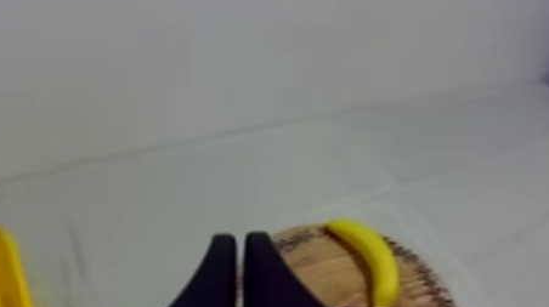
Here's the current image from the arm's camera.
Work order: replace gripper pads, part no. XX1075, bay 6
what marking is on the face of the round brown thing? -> wood grain, with a dark bark-like rim
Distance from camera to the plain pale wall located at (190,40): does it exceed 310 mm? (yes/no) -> yes
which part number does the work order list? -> XX1075
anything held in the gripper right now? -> no, nothing visible
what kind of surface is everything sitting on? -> a pale, whitish flat surface
